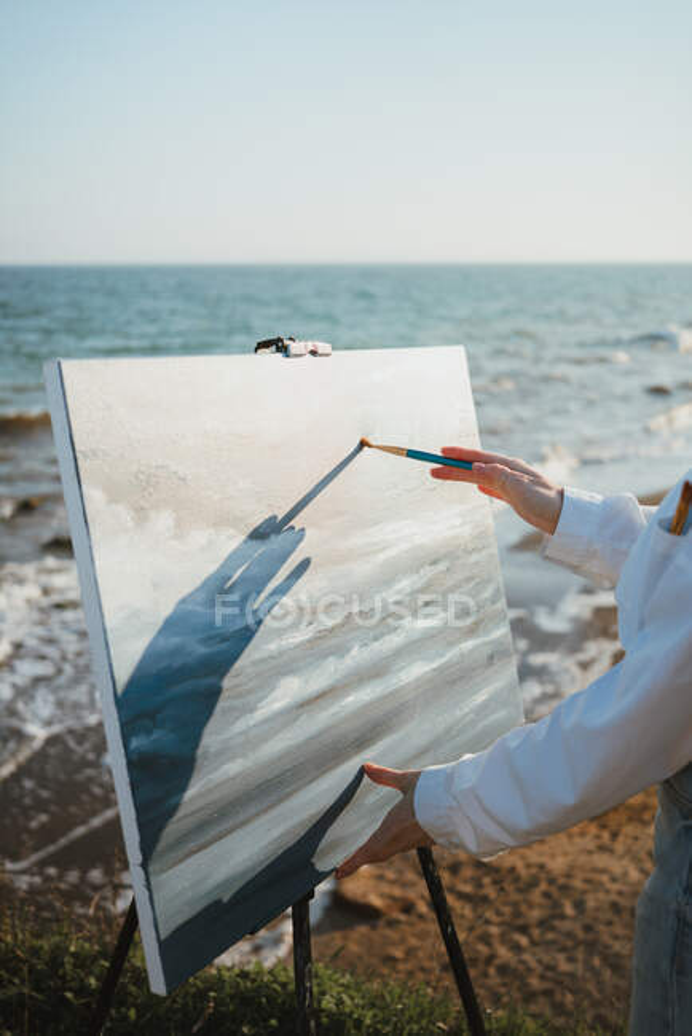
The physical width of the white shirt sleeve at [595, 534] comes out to 0.11 m.
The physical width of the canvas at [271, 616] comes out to 0.59 m.
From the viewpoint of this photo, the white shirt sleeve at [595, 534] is 1.39 m away.
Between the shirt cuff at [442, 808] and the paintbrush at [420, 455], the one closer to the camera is the shirt cuff.
